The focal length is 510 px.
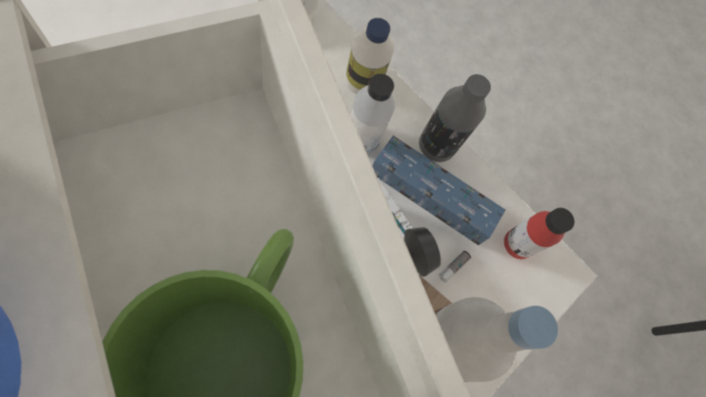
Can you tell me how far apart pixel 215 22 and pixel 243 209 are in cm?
11.3

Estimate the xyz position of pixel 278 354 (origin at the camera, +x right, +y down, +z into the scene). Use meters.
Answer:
(-0.043, 0.090, 0.296)

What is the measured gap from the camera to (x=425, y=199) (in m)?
0.684

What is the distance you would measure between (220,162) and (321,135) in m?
0.098

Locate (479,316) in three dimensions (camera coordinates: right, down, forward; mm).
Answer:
(108, 101, 440)

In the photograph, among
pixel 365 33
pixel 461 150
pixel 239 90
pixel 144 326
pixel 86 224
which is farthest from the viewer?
pixel 461 150

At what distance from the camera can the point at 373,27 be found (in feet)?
2.135

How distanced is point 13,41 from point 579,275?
69.4 centimetres

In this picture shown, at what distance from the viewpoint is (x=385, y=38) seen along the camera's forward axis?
2.147ft

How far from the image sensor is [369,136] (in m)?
0.673

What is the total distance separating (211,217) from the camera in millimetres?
321

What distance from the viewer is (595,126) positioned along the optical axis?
1887 millimetres

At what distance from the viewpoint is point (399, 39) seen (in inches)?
74.43

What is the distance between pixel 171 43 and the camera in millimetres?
279

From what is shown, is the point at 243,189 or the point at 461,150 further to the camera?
the point at 461,150

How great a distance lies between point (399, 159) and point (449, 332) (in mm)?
285

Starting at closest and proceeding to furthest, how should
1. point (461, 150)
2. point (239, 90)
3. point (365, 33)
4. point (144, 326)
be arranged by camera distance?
point (144, 326) → point (239, 90) → point (365, 33) → point (461, 150)

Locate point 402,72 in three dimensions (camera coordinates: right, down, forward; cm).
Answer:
(17.7, -45.1, 184.4)

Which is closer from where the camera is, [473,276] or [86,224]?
[86,224]

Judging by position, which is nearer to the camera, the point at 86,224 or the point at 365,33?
the point at 86,224

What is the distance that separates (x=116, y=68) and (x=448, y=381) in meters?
0.234

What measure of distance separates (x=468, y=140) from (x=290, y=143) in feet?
5.069

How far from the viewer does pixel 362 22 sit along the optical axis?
6.209 feet
